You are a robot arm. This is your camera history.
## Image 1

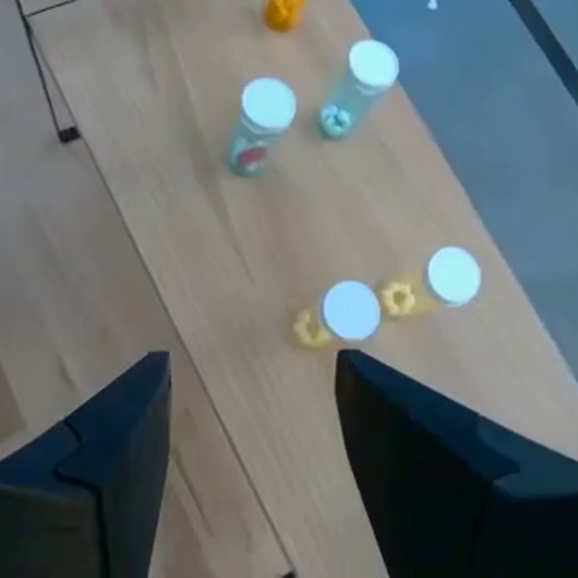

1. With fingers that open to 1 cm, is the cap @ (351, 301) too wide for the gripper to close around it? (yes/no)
Yes.
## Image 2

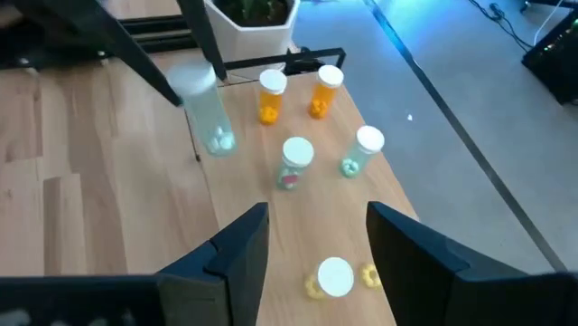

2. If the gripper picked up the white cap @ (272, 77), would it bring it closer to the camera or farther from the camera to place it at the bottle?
Closer.
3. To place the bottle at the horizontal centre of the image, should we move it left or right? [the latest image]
Right.
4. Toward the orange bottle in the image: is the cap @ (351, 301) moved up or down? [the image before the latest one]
Up.
